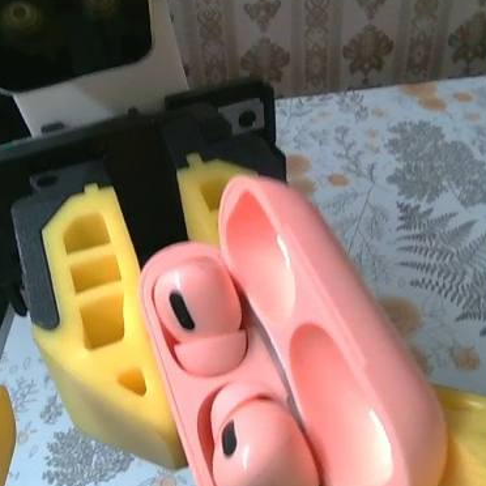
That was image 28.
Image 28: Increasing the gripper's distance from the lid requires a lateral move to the left.
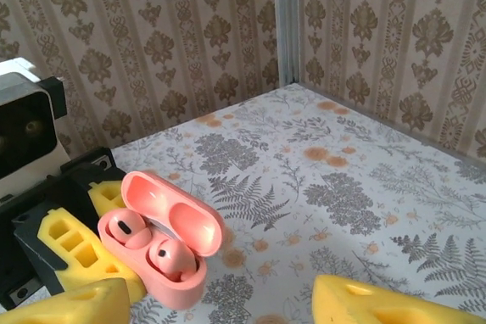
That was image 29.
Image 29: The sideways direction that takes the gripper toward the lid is left.
